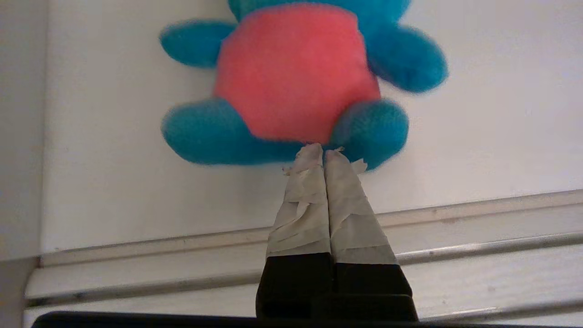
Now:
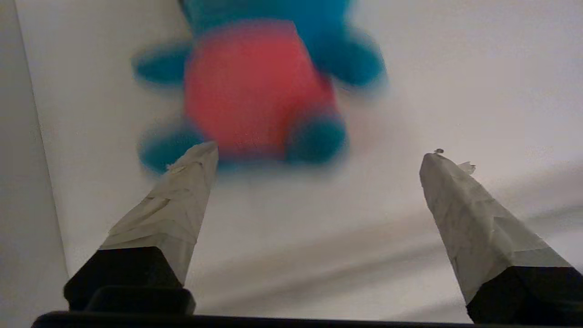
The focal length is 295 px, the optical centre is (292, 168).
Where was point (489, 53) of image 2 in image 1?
[518, 73]
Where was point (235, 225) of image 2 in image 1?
[246, 192]
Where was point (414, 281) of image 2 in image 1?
[416, 279]
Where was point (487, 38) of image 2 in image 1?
[517, 59]
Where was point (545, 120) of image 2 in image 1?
[561, 143]
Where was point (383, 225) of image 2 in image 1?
[394, 218]
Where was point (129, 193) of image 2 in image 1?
[142, 140]
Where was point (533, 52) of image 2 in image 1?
[557, 80]
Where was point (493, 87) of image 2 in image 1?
[517, 104]
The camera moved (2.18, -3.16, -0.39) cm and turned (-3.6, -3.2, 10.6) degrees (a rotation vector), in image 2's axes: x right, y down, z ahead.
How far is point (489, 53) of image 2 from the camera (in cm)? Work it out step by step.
Same point in image 1: (518, 73)
Lens distortion: small
Corrected for the turn = (518, 73) rotated by (3.6, 3.2, -10.6) degrees = (527, 2)
Disparity in y = 2 - 53 = -51 px
Pixels from centre = 2 - 168 = -166 px
Depth = (focal length · move down - pixels from centre · move ahead) / disparity = (295 · (-3.16) - (-166) · (-0.39)) / (-51) = (-932.2 - 64.74) / (-51) = -996.94 / (-51) = 19.5 cm
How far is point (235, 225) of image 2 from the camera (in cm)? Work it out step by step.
Same point in image 1: (246, 192)
Lens distortion: small
Corrected for the turn = (246, 192) rotated by (3.6, 3.2, -10.6) degrees = (266, 180)
Disparity in y = 180 - 225 = -45 px
Pixels from centre = 180 - 168 = 12 px
Depth = (focal length · move down - pixels from centre · move ahead) / disparity = (295 · (-3.16) - 12 · (-0.39)) / (-45) = (-932.2 - (-4.68)) / (-45) = -927.52 / (-45) = 20.6 cm
